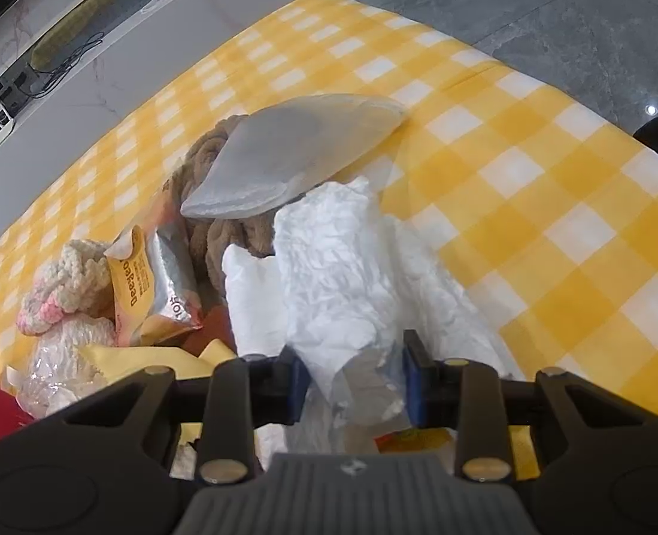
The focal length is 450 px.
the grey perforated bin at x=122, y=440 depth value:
Not in frame
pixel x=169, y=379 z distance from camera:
0.092 m
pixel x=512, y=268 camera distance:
0.205 m
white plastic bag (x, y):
x=346, y=263
